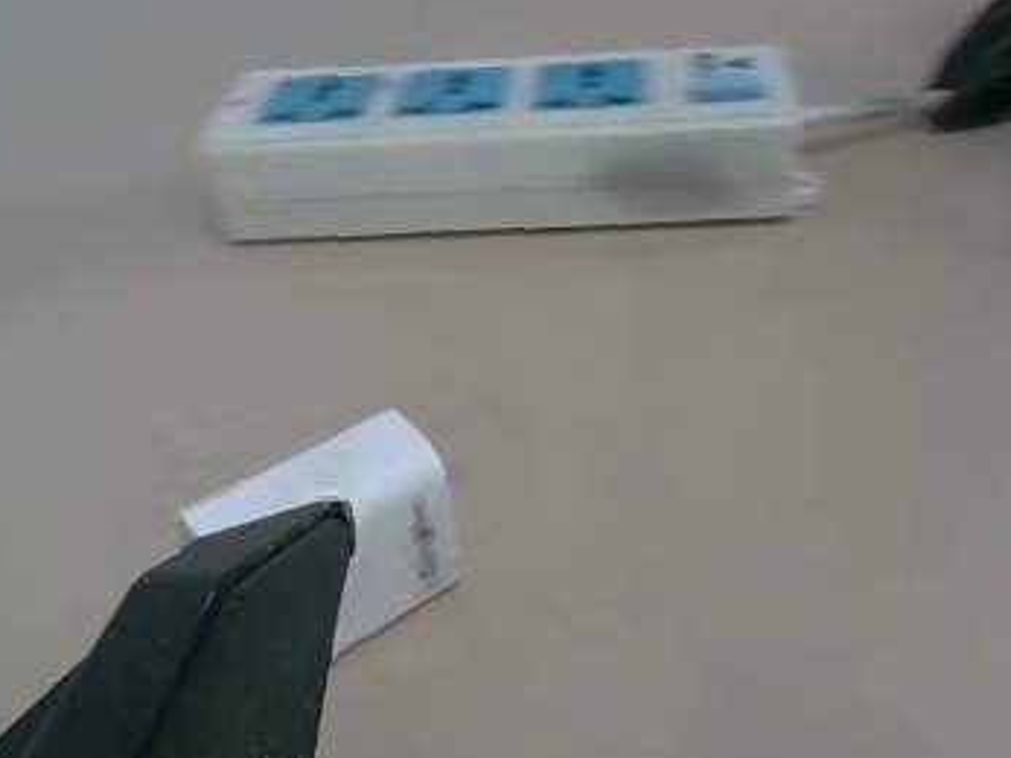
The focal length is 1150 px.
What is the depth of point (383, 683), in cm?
20.7
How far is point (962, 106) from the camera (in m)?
0.354
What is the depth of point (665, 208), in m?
0.319
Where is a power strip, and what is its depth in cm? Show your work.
Location: (680, 132)
Opposite edges: (205, 159), (802, 130)
Apparent size = √((802 − 205)² + (159 − 130)²) = 598 px
Physical size ≈ 16.2 cm
Depth = focal length × physical size / apparent size = 1150 × 16.2 / 598 = 31.2 cm
